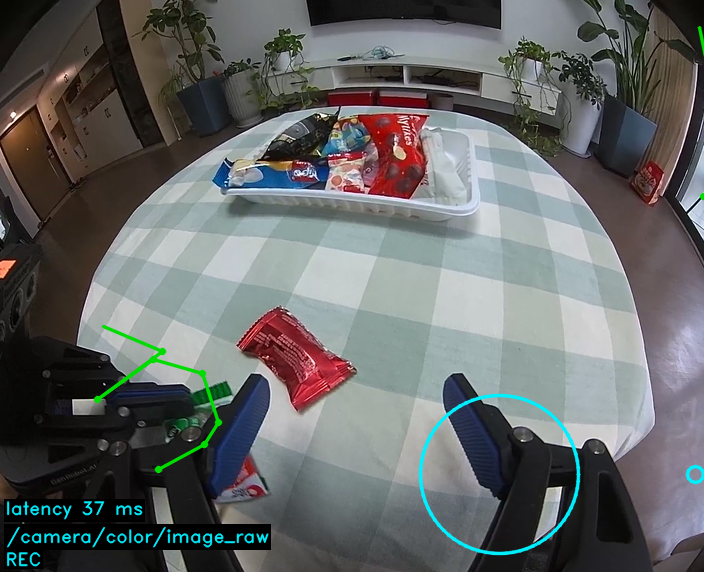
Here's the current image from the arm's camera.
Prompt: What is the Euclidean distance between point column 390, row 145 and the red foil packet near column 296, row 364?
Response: approx. 20.8 centimeters

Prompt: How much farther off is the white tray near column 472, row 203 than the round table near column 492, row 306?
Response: approx. 2.9 centimeters

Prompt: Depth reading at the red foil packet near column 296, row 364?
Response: approx. 16.4 centimeters

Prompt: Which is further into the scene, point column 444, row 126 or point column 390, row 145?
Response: point column 444, row 126

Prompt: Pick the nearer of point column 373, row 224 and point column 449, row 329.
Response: point column 449, row 329

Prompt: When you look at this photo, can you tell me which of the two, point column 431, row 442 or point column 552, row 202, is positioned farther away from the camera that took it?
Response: point column 552, row 202

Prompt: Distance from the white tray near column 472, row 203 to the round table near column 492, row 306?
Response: approx. 9.2 centimeters

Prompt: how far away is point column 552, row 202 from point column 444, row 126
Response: approx. 22.2 centimeters

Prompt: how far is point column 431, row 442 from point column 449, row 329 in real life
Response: approx. 7.7 centimeters

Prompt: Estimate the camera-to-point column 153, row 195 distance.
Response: approx. 37.8 centimeters

